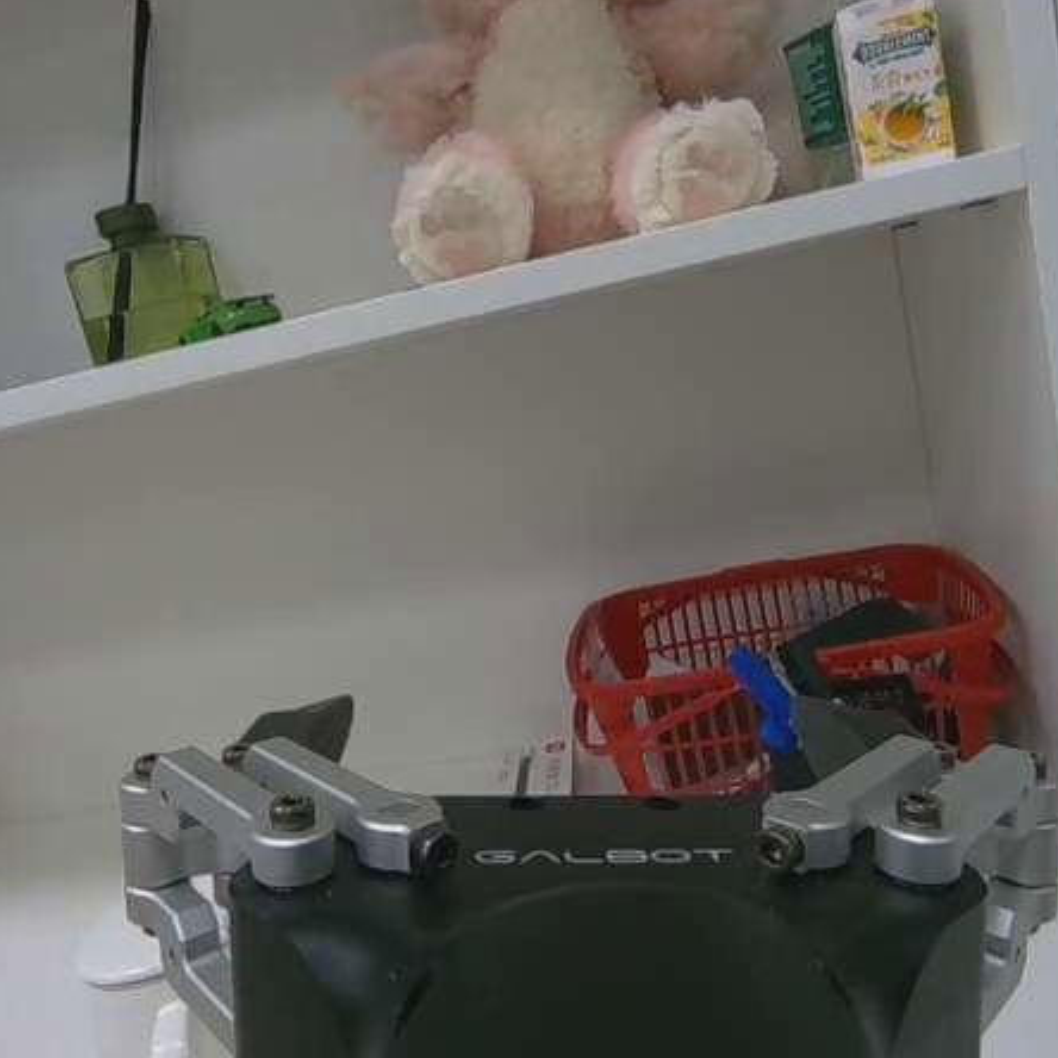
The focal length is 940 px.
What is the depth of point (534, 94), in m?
0.500
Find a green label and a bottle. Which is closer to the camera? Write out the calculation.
Green label: pixel (811, 55), depth ≈ 46.6 cm
Bottle: pixel (144, 289), depth ≈ 64.3 cm
Depths: 46.6 < 64.3
Closer: green label
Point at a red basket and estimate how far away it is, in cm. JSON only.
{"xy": [677, 730], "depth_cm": 51.4}
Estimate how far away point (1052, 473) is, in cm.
41.4
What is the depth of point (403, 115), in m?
0.527
